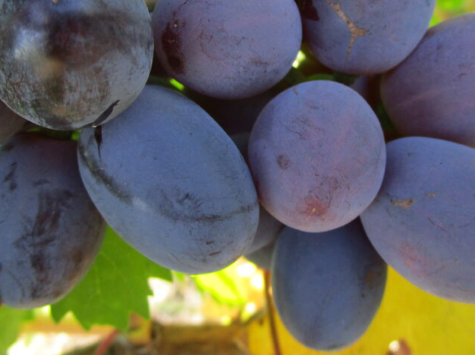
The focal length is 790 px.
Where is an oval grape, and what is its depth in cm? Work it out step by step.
Pixel: (33, 223)
Edge pixels: (31, 308), (34, 133)
Span in the image = √((34 − 31)² + (308 − 133)²) = 175 px
Actual span ≈ 2.6 cm
Depth = focal length × actual span / span in the image = 790 × 2.6 / 175 = 11.7 cm
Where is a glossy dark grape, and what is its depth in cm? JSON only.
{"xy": [458, 222], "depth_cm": 11.0}
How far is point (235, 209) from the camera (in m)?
0.10
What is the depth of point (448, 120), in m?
0.12
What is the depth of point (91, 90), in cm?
9.2
